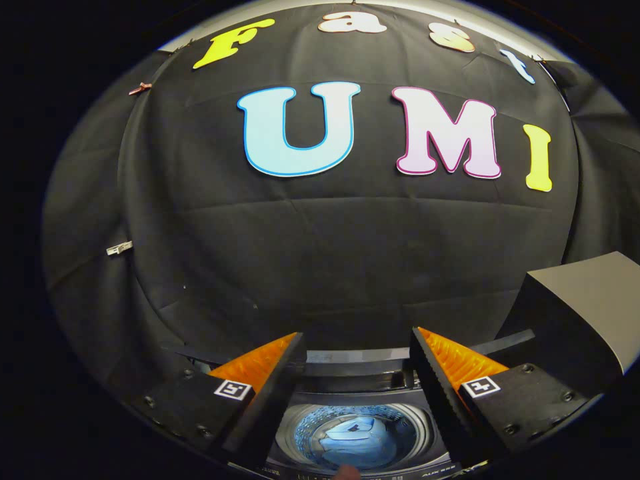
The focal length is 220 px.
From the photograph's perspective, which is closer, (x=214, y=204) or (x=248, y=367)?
(x=248, y=367)

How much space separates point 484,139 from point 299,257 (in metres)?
0.695

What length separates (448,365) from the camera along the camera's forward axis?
0.258 feet

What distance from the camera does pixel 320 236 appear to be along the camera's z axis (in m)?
0.579

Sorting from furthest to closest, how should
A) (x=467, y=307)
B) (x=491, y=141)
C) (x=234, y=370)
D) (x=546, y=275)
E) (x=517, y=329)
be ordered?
(x=467, y=307)
(x=491, y=141)
(x=517, y=329)
(x=546, y=275)
(x=234, y=370)

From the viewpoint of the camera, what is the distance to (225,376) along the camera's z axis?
0.081 metres

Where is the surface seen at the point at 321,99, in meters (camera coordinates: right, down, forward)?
(-0.019, -0.421, 0.458)

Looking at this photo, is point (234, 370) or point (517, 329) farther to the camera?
point (517, 329)

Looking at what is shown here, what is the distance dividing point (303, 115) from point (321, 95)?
0.281ft

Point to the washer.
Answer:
[355, 400]

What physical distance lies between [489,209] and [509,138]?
0.307 m

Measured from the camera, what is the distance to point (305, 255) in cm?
59.6

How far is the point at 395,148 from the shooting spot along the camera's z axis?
1.638 feet

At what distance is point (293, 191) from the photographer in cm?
54.2

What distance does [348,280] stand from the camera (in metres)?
0.618

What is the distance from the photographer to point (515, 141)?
16.97 inches

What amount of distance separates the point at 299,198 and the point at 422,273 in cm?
43.8

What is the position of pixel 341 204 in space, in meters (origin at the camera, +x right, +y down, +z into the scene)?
(0.053, -0.105, 0.551)

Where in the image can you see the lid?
(588, 307)
